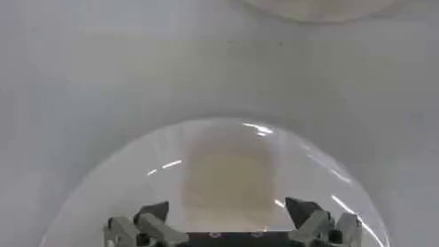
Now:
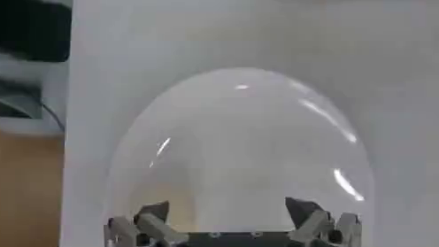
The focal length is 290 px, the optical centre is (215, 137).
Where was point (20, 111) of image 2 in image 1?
out of view
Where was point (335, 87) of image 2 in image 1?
[342, 136]
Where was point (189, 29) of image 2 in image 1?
[148, 63]
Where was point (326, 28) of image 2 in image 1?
[327, 60]
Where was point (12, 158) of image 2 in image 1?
out of view
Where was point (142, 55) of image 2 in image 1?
[82, 99]
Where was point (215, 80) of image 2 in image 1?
[182, 136]
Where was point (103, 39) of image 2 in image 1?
[29, 78]
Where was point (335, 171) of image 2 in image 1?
out of view
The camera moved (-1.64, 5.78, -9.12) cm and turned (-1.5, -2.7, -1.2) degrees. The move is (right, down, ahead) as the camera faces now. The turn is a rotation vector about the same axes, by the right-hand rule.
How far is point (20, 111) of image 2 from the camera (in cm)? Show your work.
In image 1: out of view, so can't triangulate
Estimated depth ≈ 85.2 cm
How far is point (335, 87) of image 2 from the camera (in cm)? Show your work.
In image 1: (342, 136)
Lens distortion: small
Corrected for the turn = (342, 136) rotated by (1.5, 2.7, 1.2) degrees = (359, 131)
Disparity in y = 131 − 87 = 44 px
Pixels from centre = 131 − 137 = -6 px
Depth = (focal length × move down − pixels from centre × move ahead) ÷ disparity = (290 × 5.78 − (-6) × (-9.12)) ÷ 44 = (1676.2 − 54.72) ÷ 44 = 1621.48 ÷ 44 = 36.9 cm
